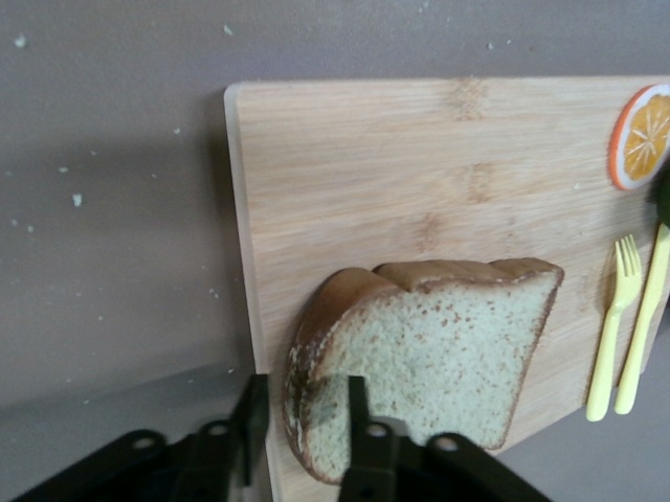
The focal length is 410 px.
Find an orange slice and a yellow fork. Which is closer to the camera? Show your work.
Orange slice: at (641, 138), depth: about 22.5 cm
Yellow fork: at (629, 267), depth: about 25.5 cm
Comparison: 22.5 < 25.5
Answer: orange slice
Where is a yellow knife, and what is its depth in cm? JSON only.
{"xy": [629, 381], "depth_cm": 32.3}
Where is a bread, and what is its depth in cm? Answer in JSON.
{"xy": [441, 335], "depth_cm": 18.0}
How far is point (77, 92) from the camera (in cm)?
12.1
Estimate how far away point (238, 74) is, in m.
0.140
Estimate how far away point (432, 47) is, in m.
0.171
